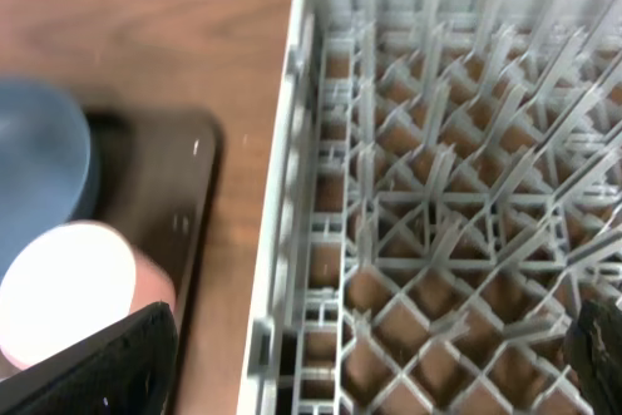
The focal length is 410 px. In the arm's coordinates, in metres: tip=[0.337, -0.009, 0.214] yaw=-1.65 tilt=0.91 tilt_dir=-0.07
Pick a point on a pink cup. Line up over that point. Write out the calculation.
Pink cup: pixel (83, 278)
Spot straight below the gripper: (373, 377)
Gap right in the picture ~ -0.167 m
Gap up in the picture ~ 0.047 m
Picture right, in the arm's axes = (cos(yaw), sin(yaw)) = (cos(-1.65), sin(-1.65)) = (-0.079, -0.997)
Picture up, in the arm's axes = (-sin(yaw), cos(yaw)) = (0.997, -0.079)
Move = gap right * picture right + gap up * picture up = -0.167 * (-0.079, -0.997) + 0.047 * (0.997, -0.079) = (0.060, 0.163) m
Target = tip + move = (0.337, -0.009) + (0.060, 0.163) = (0.397, 0.154) m
Length of the move = sqrt(0.060**2 + 0.163**2) = 0.174 m
Already lined up (within 0.02 m)? 0.174 >= 0.02, so no
